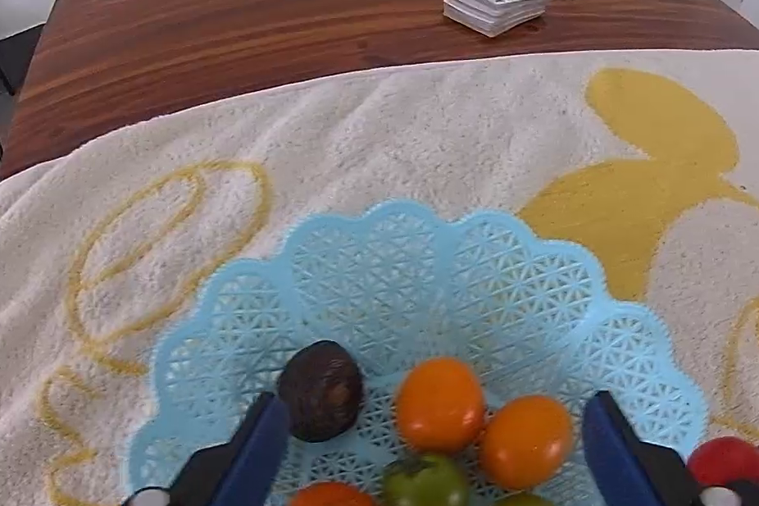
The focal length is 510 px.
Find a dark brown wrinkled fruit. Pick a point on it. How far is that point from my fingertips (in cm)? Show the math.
Where the fingertips would meet: at (430, 404), depth ≈ 13.1 cm
Dark brown wrinkled fruit: at (320, 383), depth ≈ 19.0 cm
Ahead = object depth - fingertip depth = 19.0 - 13.1 = 5.9 cm
Right of the fingertips ≈ -4.3 cm
Down from the fingertips ≈ 0.8 cm
Distance = √(ahead² + right² + down²) = √(5.9² + (-4.3)² + 0.8²) = 7.3 cm
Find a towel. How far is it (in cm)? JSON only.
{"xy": [706, 175], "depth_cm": 35.3}
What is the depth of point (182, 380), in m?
0.170
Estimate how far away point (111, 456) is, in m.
0.186
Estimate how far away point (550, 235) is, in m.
0.292
